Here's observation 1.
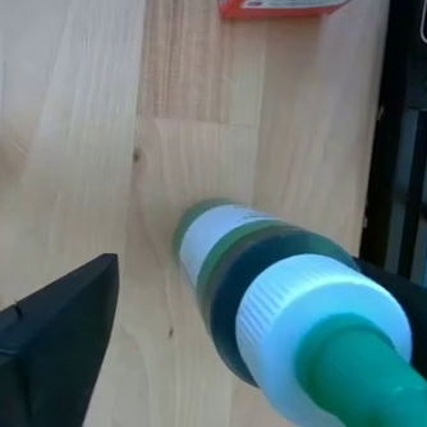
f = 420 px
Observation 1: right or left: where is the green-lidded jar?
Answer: right
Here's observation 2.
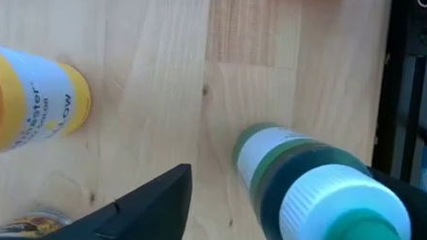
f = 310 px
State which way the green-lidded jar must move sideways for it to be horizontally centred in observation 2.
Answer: left
